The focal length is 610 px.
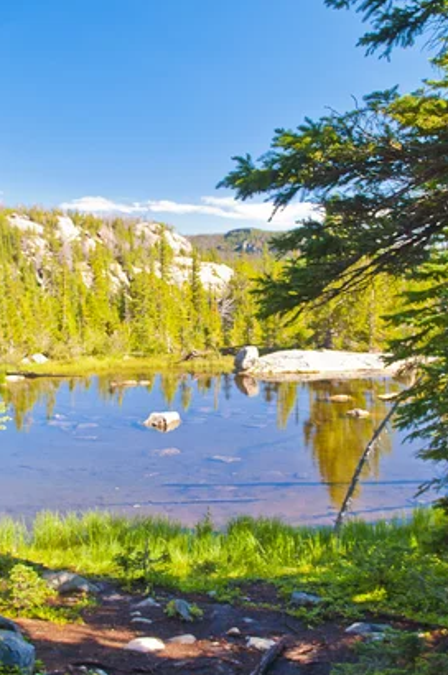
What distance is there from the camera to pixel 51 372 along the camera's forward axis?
172ft

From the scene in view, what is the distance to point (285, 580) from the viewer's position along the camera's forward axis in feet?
30.2

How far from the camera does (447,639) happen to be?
5998 millimetres

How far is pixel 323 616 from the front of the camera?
24.5 ft

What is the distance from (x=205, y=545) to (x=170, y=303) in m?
64.1

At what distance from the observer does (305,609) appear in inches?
302

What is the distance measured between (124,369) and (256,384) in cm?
1660

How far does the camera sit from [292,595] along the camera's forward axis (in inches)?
325

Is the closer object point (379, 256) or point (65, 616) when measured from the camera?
point (379, 256)

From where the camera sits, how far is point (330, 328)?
5.69 m

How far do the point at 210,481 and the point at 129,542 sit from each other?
691cm

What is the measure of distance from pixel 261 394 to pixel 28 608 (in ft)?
106

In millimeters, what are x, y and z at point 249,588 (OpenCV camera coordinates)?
(382, 3740, 8873)

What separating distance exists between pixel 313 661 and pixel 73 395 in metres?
34.4

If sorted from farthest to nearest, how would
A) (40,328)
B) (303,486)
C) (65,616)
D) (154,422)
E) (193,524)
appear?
(40,328), (154,422), (303,486), (193,524), (65,616)

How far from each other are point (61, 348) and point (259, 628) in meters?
56.5

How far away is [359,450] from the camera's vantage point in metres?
21.7

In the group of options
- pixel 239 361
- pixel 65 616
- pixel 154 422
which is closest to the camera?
pixel 65 616

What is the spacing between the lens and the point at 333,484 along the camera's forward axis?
1756 cm

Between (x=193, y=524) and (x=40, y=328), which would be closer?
(x=193, y=524)

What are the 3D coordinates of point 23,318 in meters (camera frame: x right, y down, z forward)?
(-20.40, -1.87, 62.28)

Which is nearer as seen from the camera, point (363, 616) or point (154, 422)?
point (363, 616)

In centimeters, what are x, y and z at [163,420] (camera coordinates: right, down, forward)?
(-266, 370, 2685)
